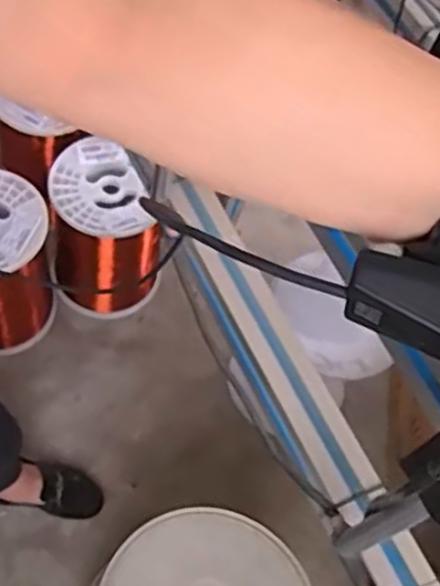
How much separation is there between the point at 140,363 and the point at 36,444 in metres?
0.258

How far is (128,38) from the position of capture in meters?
0.258

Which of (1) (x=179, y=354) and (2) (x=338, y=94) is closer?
(2) (x=338, y=94)

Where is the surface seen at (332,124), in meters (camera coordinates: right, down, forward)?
(0.039, -0.059, 0.269)

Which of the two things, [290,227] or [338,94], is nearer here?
[338,94]

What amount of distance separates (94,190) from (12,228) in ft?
0.527

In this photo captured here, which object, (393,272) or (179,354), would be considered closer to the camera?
(393,272)

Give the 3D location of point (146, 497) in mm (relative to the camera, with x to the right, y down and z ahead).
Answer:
(-134, 372, 1299)

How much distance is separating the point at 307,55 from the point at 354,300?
3.61 inches

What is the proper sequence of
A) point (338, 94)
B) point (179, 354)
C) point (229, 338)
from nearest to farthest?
point (338, 94)
point (229, 338)
point (179, 354)

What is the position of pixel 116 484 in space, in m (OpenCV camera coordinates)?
(-0.190, 0.351, 1.306)

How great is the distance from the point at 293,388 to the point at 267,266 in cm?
28.3

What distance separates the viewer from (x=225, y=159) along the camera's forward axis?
0.283m

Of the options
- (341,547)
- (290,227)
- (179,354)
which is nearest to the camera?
(341,547)

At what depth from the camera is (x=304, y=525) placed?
126.7 centimetres

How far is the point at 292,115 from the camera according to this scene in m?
0.268

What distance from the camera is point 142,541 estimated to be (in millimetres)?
906

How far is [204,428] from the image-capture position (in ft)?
4.523

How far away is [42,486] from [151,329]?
15.51 inches

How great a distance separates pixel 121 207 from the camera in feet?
4.079

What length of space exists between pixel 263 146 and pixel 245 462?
1125 millimetres

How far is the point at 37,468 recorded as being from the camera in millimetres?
1222

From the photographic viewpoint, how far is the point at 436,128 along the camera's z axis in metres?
0.271
